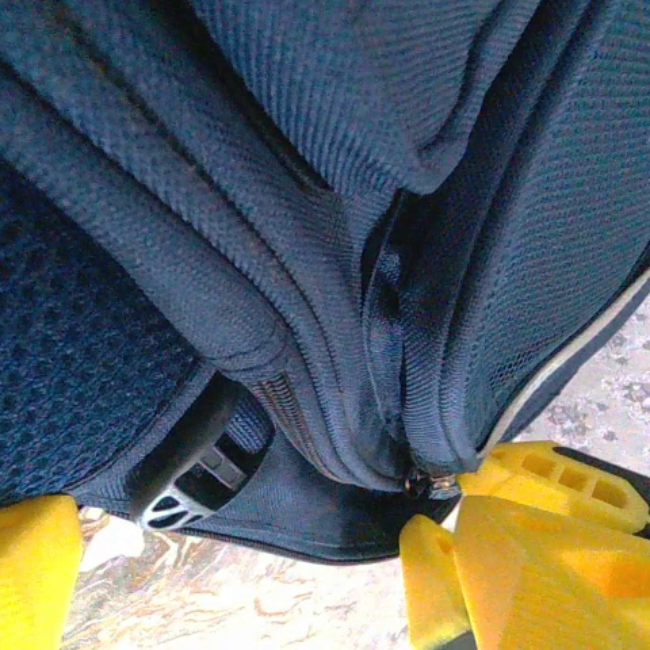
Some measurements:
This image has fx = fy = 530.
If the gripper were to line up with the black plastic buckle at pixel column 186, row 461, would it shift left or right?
left
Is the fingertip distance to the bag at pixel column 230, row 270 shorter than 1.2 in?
no
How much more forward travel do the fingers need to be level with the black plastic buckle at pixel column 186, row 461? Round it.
around 1 cm
